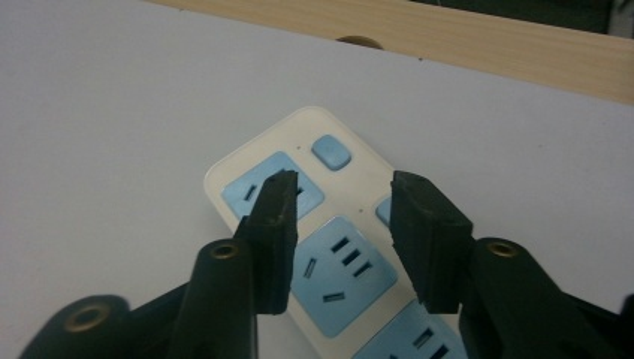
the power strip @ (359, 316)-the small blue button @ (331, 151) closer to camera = power strip
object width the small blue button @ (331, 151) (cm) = 1.2
